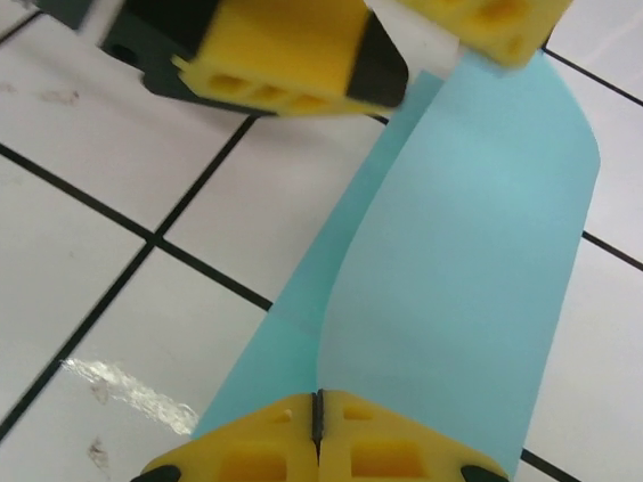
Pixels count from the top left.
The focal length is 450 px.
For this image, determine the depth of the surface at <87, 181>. around 16.0 centimeters
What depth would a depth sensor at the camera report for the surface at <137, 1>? around 8.6 centimeters
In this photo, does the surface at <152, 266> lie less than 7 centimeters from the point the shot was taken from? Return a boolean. false
